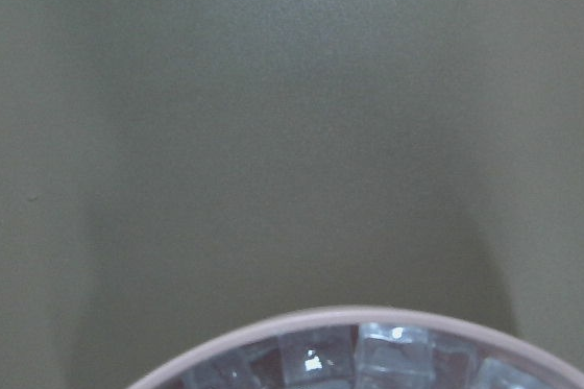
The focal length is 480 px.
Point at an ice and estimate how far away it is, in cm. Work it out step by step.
Position in the image: (315, 355)
Opposite edges: (282, 359), (352, 350)
Span in the image = √((352 - 282)² + (359 - 350)²) = 71 px
True span ≈ 2.2 cm
Distance = focal length × true span / span in the image = 480 × 2.2 / 71 = 14.9 cm
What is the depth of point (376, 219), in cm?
21.9
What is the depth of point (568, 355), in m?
0.221
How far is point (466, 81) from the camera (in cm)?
21.7
